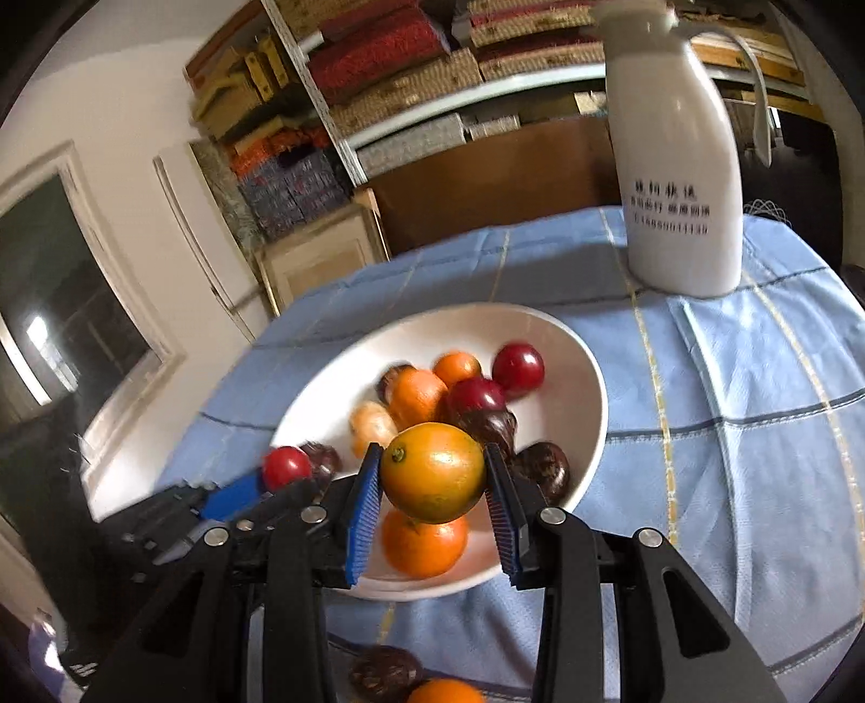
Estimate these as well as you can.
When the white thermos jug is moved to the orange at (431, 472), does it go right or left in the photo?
Left.

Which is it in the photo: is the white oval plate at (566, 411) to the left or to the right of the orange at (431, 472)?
Right.

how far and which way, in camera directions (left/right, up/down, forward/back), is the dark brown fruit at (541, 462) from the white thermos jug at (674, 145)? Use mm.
143 millimetres left, 233 millimetres down, 13 millimetres back.

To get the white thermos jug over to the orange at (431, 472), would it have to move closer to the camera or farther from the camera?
Closer.

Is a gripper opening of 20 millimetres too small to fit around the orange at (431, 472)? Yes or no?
Yes.

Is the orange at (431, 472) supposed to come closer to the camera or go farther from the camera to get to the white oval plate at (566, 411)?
Farther.

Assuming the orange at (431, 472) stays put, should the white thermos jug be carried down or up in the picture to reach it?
Down.

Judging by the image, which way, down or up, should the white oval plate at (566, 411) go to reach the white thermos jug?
Up.

